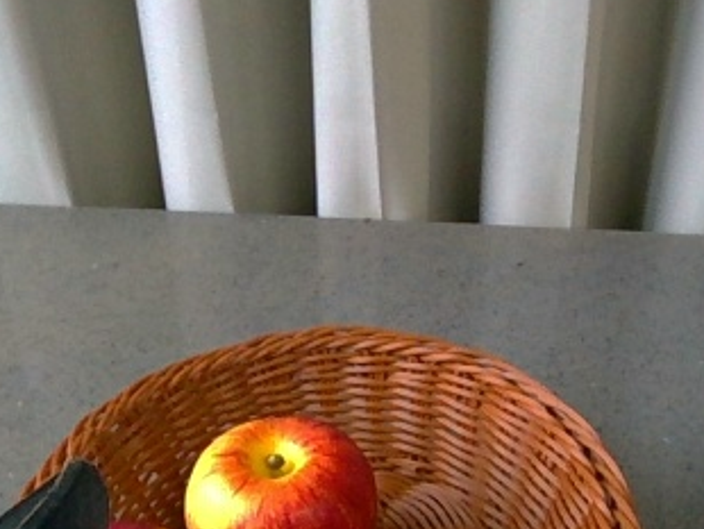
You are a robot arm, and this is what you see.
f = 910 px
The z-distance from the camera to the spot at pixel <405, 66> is 0.629 meters.
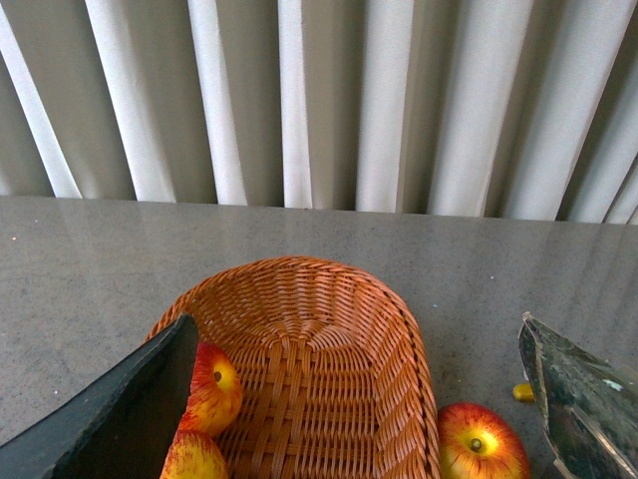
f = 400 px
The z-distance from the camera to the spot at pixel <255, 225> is 0.656 meters.
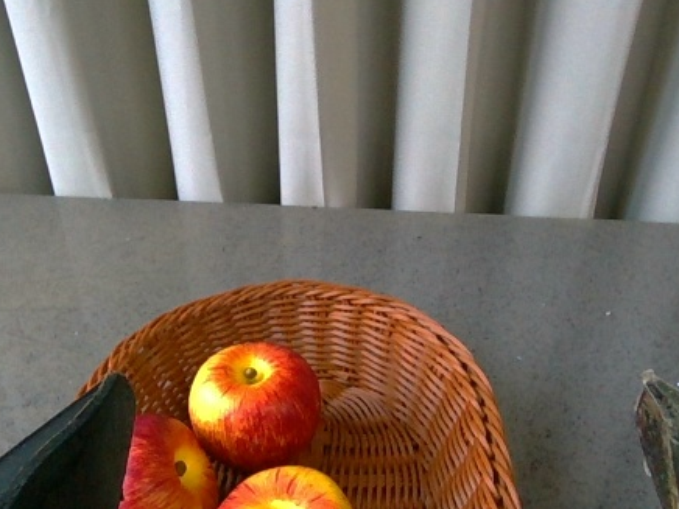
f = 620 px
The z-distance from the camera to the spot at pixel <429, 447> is 0.369 meters.
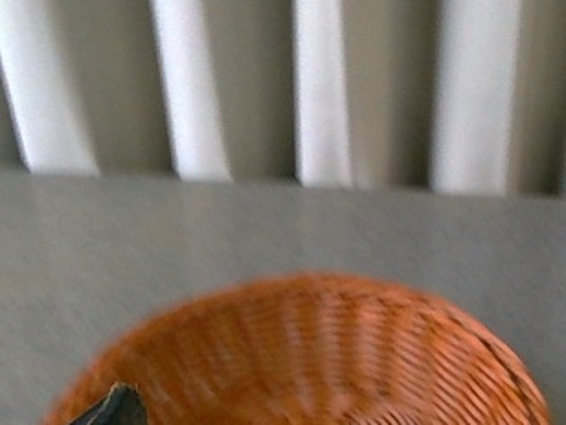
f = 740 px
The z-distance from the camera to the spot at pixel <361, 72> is 0.628 meters.
